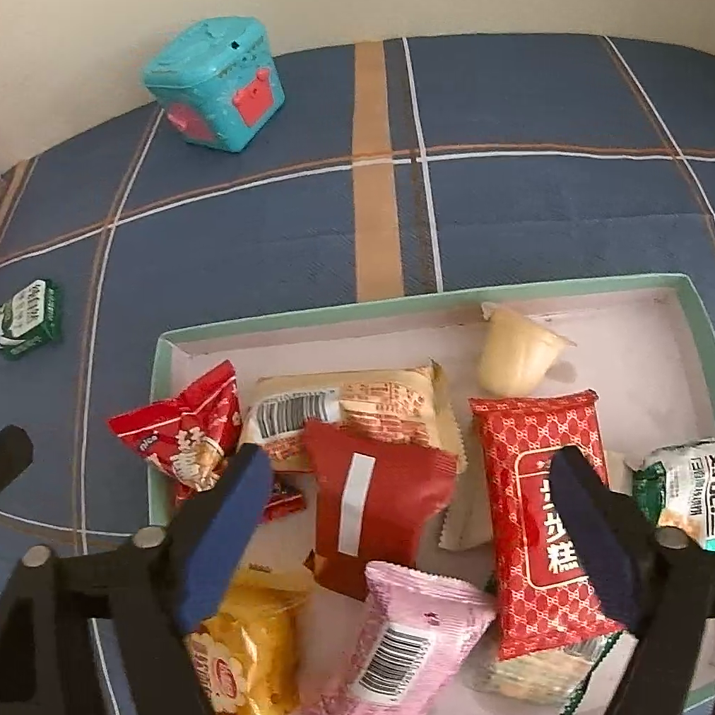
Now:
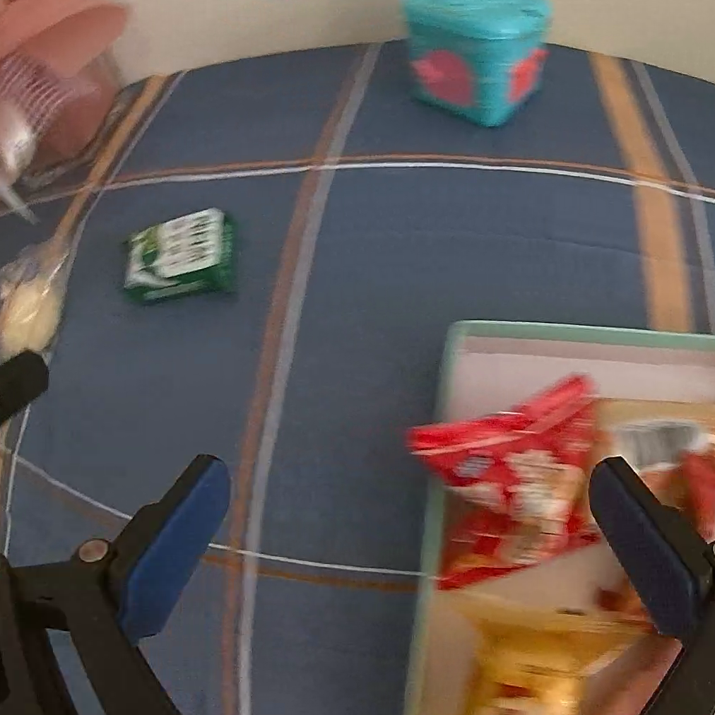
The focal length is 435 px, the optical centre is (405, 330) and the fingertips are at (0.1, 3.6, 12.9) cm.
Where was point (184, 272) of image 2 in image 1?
[25, 332]
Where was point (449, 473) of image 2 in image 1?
[139, 450]
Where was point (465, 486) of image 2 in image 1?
[147, 459]
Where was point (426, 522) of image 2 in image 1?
[149, 493]
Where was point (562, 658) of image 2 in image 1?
[245, 607]
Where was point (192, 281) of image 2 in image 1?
[33, 337]
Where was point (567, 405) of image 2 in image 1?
[214, 388]
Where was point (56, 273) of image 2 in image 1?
out of view
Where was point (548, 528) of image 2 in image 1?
[198, 488]
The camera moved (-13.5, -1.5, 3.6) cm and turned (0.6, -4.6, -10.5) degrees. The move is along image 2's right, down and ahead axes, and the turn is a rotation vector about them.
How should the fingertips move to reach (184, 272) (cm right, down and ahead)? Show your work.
Same point in image 1: (25, 332)
Lens distortion: too large to triangulate
Estimated depth: about 21.5 cm
Right of the camera: about -12.1 cm
Down from the camera: about -3.2 cm
From the fingertips = (right, down, depth) - fingertips = (-12.1, -3.2, 21.5) - (0.1, 3.6, 12.9) = (-12.2, -6.8, 8.6) cm
Between the fingers? no
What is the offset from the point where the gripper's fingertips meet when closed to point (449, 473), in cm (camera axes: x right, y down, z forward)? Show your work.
Same point in image 1: (139, 450)
Lens distortion: too large to triangulate
Estimated depth: about 14.5 cm
Right of the camera = (x - centre x) * depth / focal length = (449 - 405) * 14.5 / 435 = 1.5 cm
Down from the camera = (y - centre y) * depth / focal length = (473 - 330) * 14.5 / 435 = 4.8 cm
From the fingertips = (right, down, depth) - fingertips = (1.5, 4.8, 14.5) - (0.1, 3.6, 12.9) = (1.4, 1.2, 1.6) cm
Between the fingers? maybe
